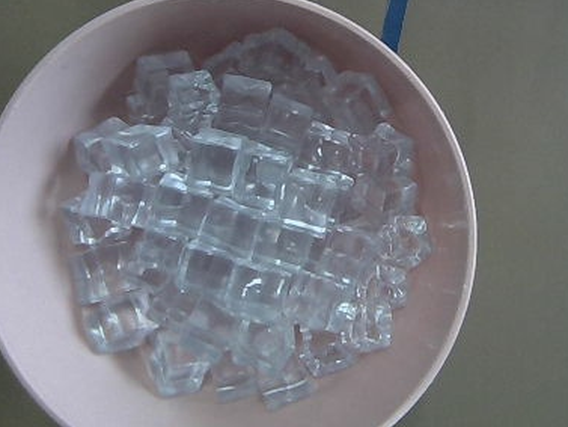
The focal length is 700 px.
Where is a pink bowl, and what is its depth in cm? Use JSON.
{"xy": [101, 400], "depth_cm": 30.5}
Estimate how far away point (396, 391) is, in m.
0.295
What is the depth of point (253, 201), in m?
0.314
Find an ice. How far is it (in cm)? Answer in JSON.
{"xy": [115, 322], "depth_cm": 32.6}
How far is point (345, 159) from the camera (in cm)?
32.7
